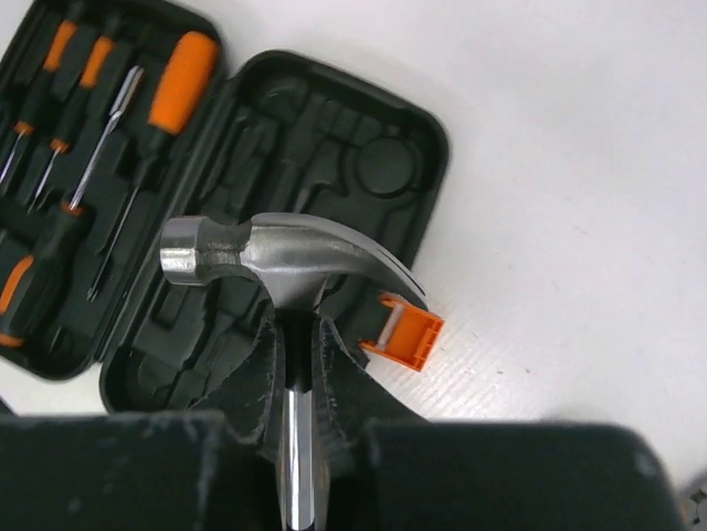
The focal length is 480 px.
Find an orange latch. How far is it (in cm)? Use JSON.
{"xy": [410, 331], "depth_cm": 30.0}
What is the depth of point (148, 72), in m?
0.316
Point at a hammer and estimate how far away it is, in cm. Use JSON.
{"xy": [286, 251], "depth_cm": 12.5}
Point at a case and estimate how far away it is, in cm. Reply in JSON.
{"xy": [303, 141], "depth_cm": 30.7}
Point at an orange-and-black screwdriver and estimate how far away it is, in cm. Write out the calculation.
Pixel: (189, 69)
Edge pixels: (87, 294), (204, 35)
Apparent size = sqrt((204 - 87)**2 + (294 - 35)**2) = 284 px
Real size ~ 18.4 cm
Distance from the camera = focal length * real size / apparent size = 480 * 18.4 / 284 = 31.1 cm
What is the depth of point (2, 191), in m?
0.325
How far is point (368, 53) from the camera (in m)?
0.316
